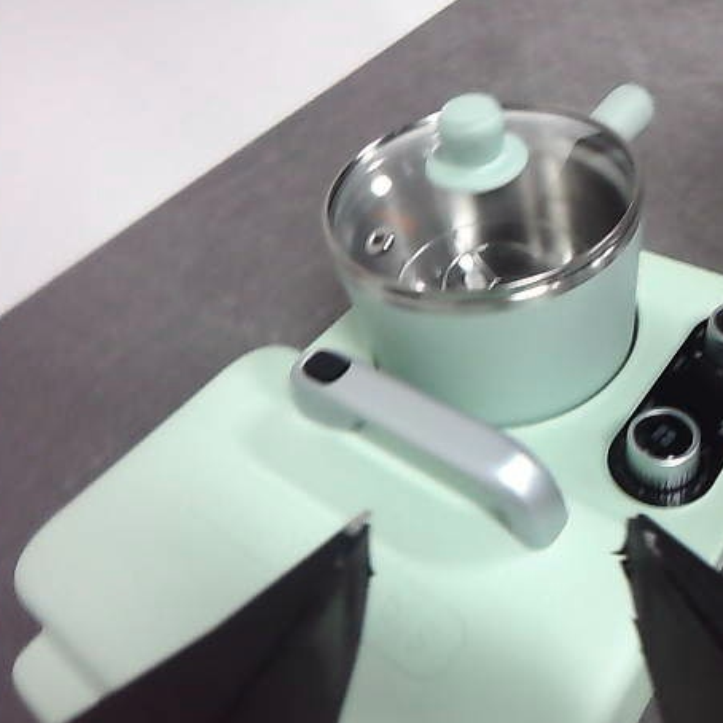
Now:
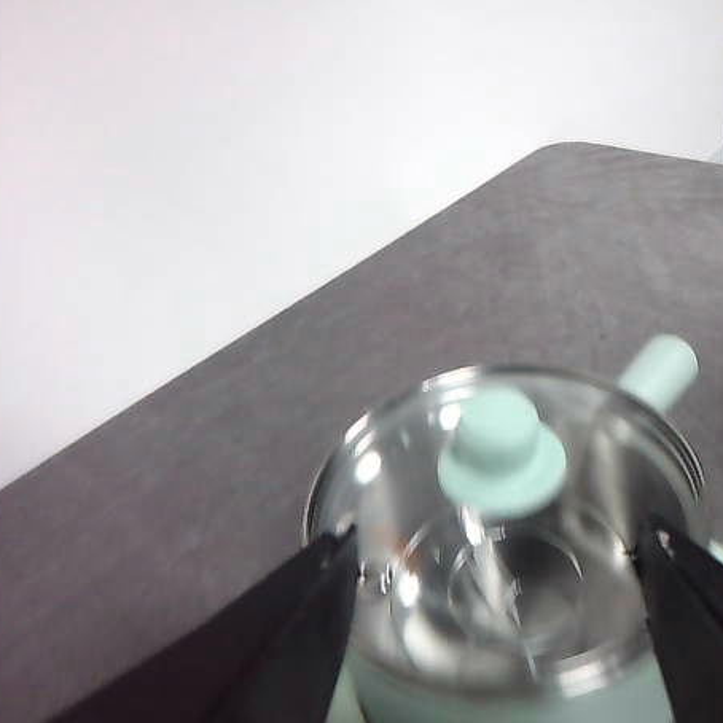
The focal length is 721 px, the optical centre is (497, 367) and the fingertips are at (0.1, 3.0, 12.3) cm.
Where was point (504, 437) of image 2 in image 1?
[475, 126]
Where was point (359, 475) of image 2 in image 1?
[373, 189]
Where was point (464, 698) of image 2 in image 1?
[454, 311]
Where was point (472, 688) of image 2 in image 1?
[460, 300]
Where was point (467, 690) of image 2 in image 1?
[457, 301]
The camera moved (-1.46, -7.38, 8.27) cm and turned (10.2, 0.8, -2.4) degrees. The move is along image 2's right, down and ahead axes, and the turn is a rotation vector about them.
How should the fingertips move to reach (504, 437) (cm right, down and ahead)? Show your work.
In image 1: (475, 126)
Lens distortion: small
Corrected for the turn = (475, 126) rotated by (-10.2, -0.8, 2.4) degrees = (473, 261)
Shift in y = 261 - 437 = -176 px
Pixels from centre = 261 - 367 = -106 px
Depth = (focal length * move down - pixels from centre * move ahead) / shift = (721 * (-7.38) - (-106) * 8.27) / (-176) = (-5320.98 - (-876.62)) / (-176) = -4444.36 / (-176) = 25.3 cm
Right of the camera = (x - centre x) * depth / focal length = (504 - 497) * 25.3 / 721 = 0.2 cm
Down from the camera = (y - centre y) * depth / focal length = (437 - 367) * 25.3 / 721 = 2.5 cm
Offset = (right, down, depth) - fingertips = (0.2, 2.5, 25.3) - (0.1, 3.0, 12.3) = (0.1, -0.5, 13.0) cm
If I closed now, would that point be between the fingertips? no
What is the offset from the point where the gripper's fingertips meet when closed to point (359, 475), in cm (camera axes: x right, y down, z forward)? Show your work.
In image 1: (373, 189)
Lens distortion: small
Corrected for the turn = (373, 189) rotated by (-10.2, -0.8, 2.4) degrees = (371, 315)
Shift in y = 315 - 475 = -160 px
Pixels from centre = 315 - 367 = -52 px
Depth = (focal length * move down - pixels from centre * move ahead) / shift = (721 * (-7.38) - (-52) * 8.27) / (-160) = (-5320.98 - (-430.04)) / (-160) = -4890.94 / (-160) = 30.6 cm
Right of the camera = (x - centre x) * depth / focal length = (359 - 497) * 30.6 / 721 = -5.9 cm
Down from the camera = (y - centre y) * depth / focal length = (475 - 367) * 30.6 / 721 = 4.6 cm
Offset = (right, down, depth) - fingertips = (-5.9, 4.6, 30.6) - (0.1, 3.0, 12.3) = (-6.0, 1.6, 18.3) cm
If I closed now, would that point be between the fingertips? no
